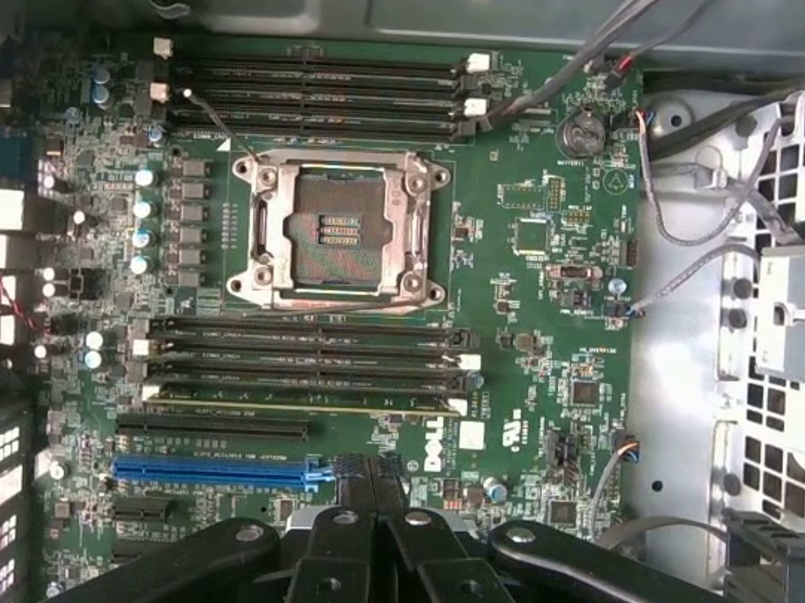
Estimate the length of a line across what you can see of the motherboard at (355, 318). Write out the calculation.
Real size ≈ 28.5 cm
Opposite edges: (39, 314), (629, 323)
Apparent size = √((629 − 39)² + (323 − 314)²) = 590 px
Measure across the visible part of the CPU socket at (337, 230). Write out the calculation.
Real size ≈ 8.4 cm
Opposite edges: (249, 228), (428, 234)
Apparent size = √((428 − 249)² + (234 − 228)²) = 179 px
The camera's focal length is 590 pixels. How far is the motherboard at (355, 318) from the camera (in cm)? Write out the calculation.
Distance from the camera = focal length × real size / apparent size = 590 × 28.5 / 590 = 28.5 cm
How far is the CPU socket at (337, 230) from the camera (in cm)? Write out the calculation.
Distance from the camera = focal length × real size / apparent size = 590 × 8.4 / 179 = 27.7 cm
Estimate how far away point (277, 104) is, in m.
0.279
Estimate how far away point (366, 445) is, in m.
0.283
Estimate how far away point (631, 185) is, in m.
0.283
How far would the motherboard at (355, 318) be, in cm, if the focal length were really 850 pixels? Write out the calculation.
Distance from the camera = focal length × real size / apparent size = 850 × 28.5 / 590 = 41.1 cm
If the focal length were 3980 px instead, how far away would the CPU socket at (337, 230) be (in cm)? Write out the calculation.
Distance from the camera = focal length × real size / apparent size = 3980 × 8.4 / 179 = 186.8 cm
